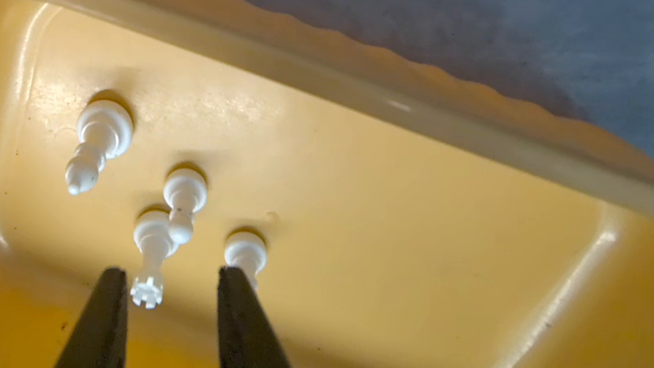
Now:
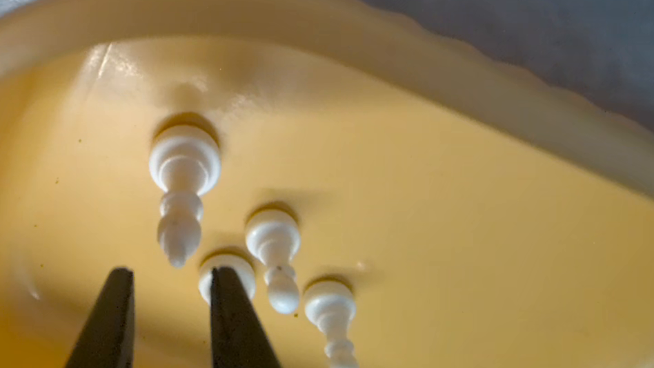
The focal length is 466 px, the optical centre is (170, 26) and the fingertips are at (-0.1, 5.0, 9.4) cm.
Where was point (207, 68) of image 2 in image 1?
[112, 53]
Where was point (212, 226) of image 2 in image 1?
[140, 186]
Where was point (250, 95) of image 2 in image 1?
[149, 73]
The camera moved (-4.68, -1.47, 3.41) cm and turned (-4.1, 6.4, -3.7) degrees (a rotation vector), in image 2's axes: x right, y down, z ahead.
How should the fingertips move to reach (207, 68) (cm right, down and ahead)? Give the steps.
In image 1: (112, 53)
Lens distortion: small
Corrected for the turn = (112, 53) rotated by (4.1, -6.4, 3.7) degrees = (58, 14)
Shift in x = 58 - 207 = -149 px
Pixels from centre = 58 - 170 = -112 px
Depth = (focal length * move right - pixels from centre * move ahead) / shift = (466 * (-4.68) - (-112) * 3.41) / (-149) = (-2180.88 - (-381.92)) / (-149) = -1798.96 / (-149) = 12.1 cm
Right of the camera = (x - centre x) * depth / focal length = (207 - 170) * 12.1 / 466 = 1.0 cm
Down from the camera = (y - centre y) * depth / focal length = (68 - 26) * 12.1 / 466 = 1.1 cm
Offset = (right, down, depth) - fingertips = (1.0, 1.1, 12.1) - (-0.1, 5.0, 9.4) = (1.1, -3.9, 2.7) cm
If I closed now, would that point be between the fingertips? no
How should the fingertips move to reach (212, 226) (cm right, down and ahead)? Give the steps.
In image 1: (140, 186)
Lens distortion: small
Corrected for the turn = (140, 186) rotated by (4.1, -6.4, 3.7) degrees = (79, 148)
Shift in x = 79 - 212 = -133 px
Pixels from centre = 79 - 170 = -91 px
Depth = (focal length * move right - pixels from centre * move ahead) / shift = (466 * (-4.68) - (-91) * 3.41) / (-133) = (-2180.88 - (-310.31)) / (-133) = -1870.57 / (-133) = 14.1 cm
Right of the camera ≈ 1.3 cm
Down from the camera ≈ 5.7 cm
Offset = (right, down, depth) - fingertips = (1.3, 5.7, 14.1) - (-0.1, 5.0, 9.4) = (1.4, 0.7, 4.7) cm
If I closed now, would that point be between the fingertips? no
